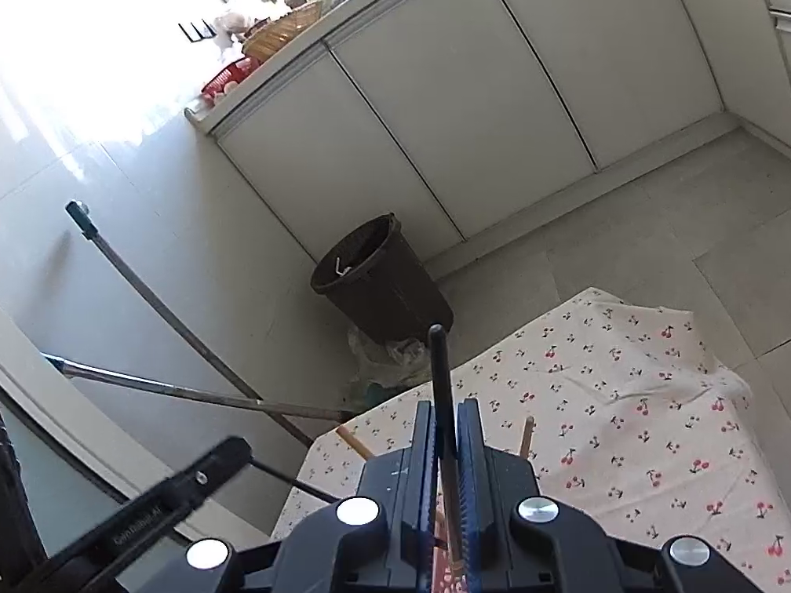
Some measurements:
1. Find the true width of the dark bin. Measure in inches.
About 8 inches.
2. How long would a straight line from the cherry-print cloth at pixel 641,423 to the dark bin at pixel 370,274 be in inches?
About 29 inches.
